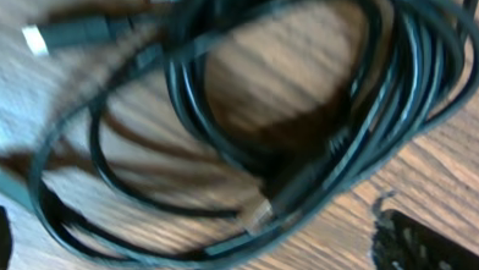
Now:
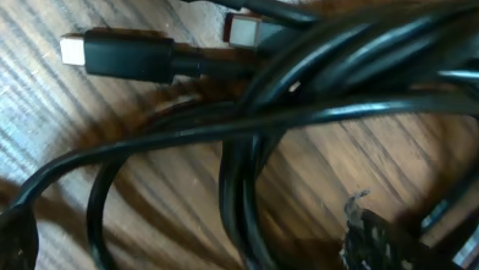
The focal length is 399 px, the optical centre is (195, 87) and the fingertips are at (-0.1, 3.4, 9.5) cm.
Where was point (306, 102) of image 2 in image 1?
[212, 26]
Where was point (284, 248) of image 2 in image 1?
[251, 137]
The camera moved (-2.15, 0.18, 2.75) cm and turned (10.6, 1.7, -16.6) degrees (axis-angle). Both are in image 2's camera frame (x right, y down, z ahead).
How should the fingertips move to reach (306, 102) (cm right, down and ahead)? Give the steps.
Same point in image 1: (212, 26)
Lens distortion: small
Without the rotation = (212, 26) rotated by (-10.6, -1.7, 16.6) degrees = (206, 105)
Parallax in x = 206 − 306 = -100 px
Pixels from centre = 206 − 195 = 11 px
Depth = (focal length × move right − pixels from centre × move ahead) / parallax = (399 × (-2.15) − 11 × 2.75) / (-100) = (-857.85 − 30.25) / (-100) = -888.1 / (-100) = 8.9 cm
Right of the camera = (x − centre x) × depth / focal length = (306 − 195) × 8.9 / 399 = 2.5 cm
Down from the camera = (y − centre y) × depth / focal length = (102 − 87) × 8.9 / 399 = 0.3 cm
From the fingertips = (right, down, depth) − fingertips = (2.5, 0.3, 8.9) − (-0.1, 3.4, 9.5) = (2.6, -3.1, -0.6) cm
Between the fingers? no
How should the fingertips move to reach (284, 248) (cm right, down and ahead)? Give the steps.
Same point in image 1: (251, 137)
Lens distortion: small
Without the rotation = (251, 137) rotated by (-10.6, -1.7, 16.6) degrees = (213, 226)
Parallax in x = 213 − 284 = -71 px
Pixels from centre = 213 − 195 = 18 px
Depth = (focal length × move right − pixels from centre × move ahead) / parallax = (399 × (-2.15) − 18 × 2.75) / (-71) = (-857.85 − 49.5) / (-71) = -907.35 / (-71) = 12.8 cm
Right of the camera = (x − centre x) × depth / focal length = (284 − 195) × 12.8 / 399 = 2.9 cm
Down from the camera = (y − centre y) × depth / focal length = (248 − 87) × 12.8 / 399 = 5.2 cm
From the fingertips = (right, down, depth) − fingertips = (2.9, 5.2, 12.8) − (-0.1, 3.4, 9.5) = (3.0, 1.8, 3.3) cm
Between the fingers? no
